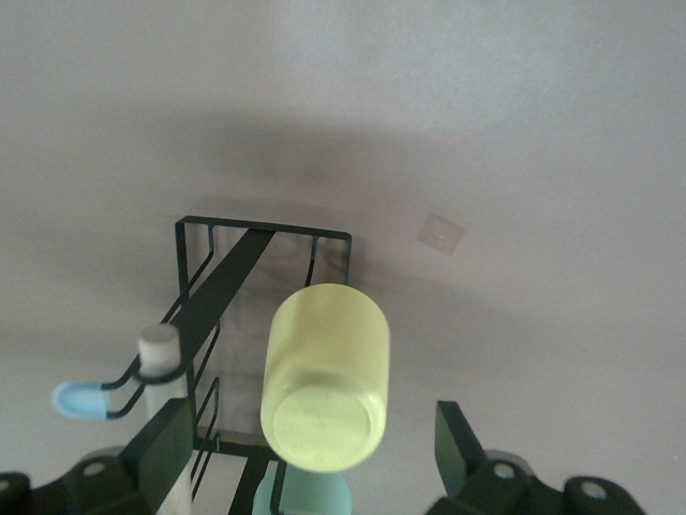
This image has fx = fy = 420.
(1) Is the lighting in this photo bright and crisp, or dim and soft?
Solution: The lighting is rather dim and soft, with blurry shadows on the pale surface.
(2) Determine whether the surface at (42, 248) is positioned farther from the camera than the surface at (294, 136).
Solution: yes
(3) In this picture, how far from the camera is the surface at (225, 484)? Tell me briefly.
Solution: Close to 41.9 cm.
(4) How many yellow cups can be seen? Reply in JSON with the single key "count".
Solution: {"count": 1}
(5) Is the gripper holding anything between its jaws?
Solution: No, nothing is held between the gripper's jaws.
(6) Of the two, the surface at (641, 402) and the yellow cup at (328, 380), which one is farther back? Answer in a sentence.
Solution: The surface at (641, 402) is more distant.
